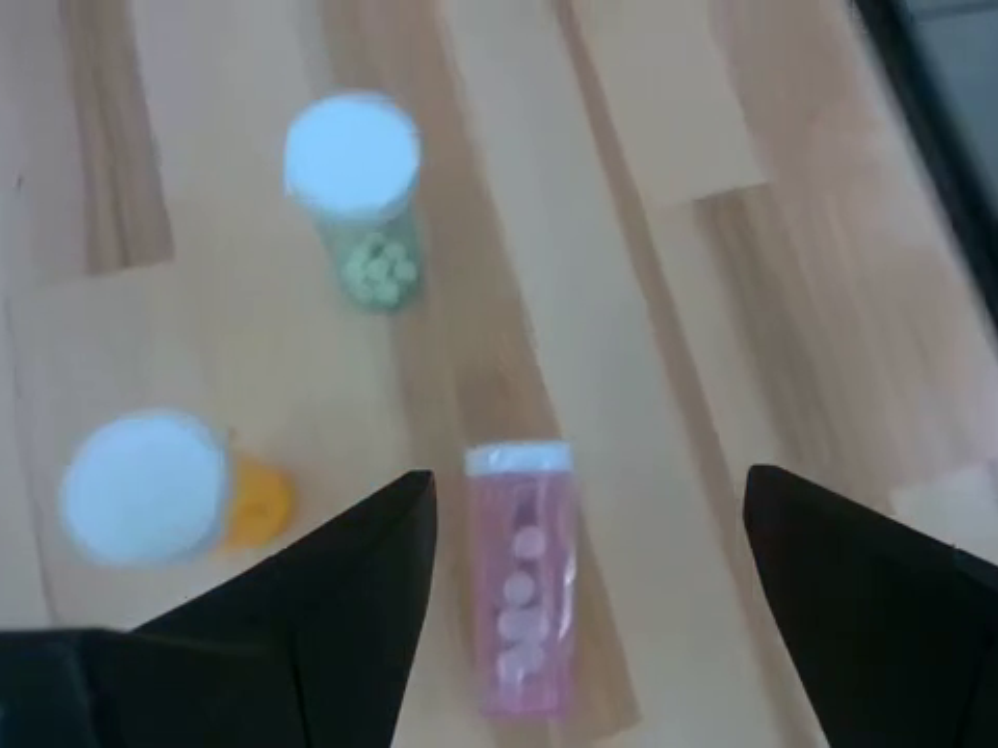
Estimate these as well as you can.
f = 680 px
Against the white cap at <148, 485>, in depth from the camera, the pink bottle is farther.
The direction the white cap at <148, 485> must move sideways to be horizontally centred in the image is right.
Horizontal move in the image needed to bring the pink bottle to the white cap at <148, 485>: left.
